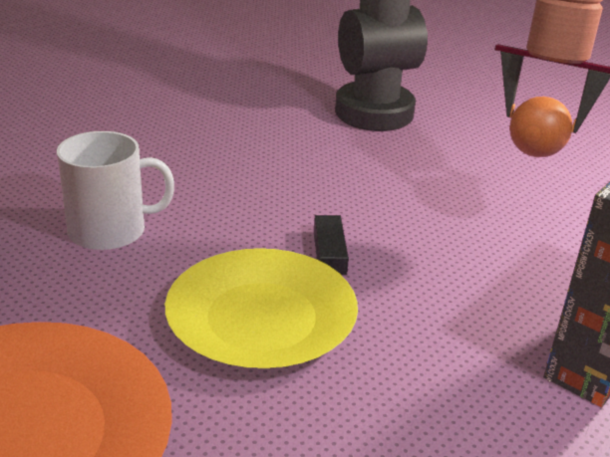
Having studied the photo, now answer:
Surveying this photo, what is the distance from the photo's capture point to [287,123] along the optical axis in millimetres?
1207

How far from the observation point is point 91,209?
87.8 cm

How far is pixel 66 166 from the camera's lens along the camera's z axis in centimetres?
86.0

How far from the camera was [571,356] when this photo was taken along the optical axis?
2.399ft

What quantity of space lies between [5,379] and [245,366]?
0.214 meters

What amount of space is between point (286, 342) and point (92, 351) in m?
0.183

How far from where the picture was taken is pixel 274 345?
0.777m

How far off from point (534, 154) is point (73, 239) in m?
0.519

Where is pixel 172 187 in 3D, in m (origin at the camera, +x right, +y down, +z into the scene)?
(-0.151, -0.047, 0.922)

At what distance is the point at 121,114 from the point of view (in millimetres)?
1207

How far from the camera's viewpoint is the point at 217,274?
2.812 ft

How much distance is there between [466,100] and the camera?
131.9 cm

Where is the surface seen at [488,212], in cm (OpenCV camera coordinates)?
(23.4, -2.0, 101.7)

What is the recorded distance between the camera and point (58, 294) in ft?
2.742

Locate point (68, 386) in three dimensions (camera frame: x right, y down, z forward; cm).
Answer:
(-21.1, 14.1, 71.9)

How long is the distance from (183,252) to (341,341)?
240 millimetres
